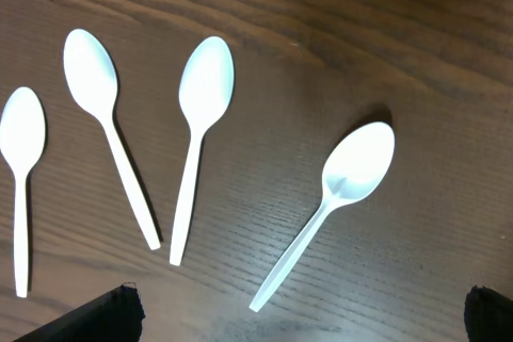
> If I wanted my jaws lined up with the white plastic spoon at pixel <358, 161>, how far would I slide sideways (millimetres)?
39 mm right
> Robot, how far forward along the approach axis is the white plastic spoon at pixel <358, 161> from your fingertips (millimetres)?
141 mm
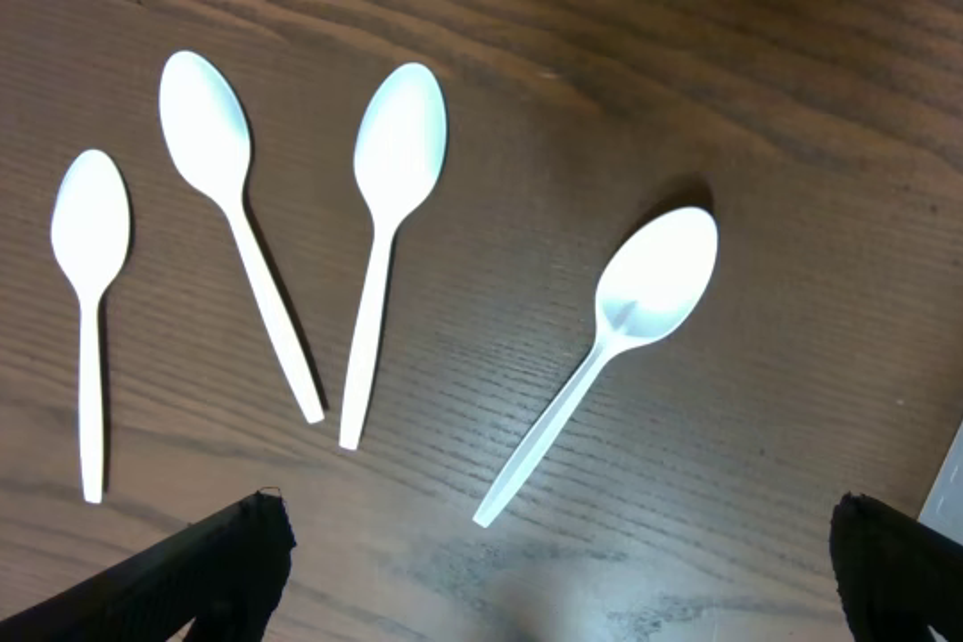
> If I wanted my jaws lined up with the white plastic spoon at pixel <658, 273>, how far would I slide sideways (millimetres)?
41 mm right
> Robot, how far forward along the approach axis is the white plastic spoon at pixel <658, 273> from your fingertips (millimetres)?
141 mm
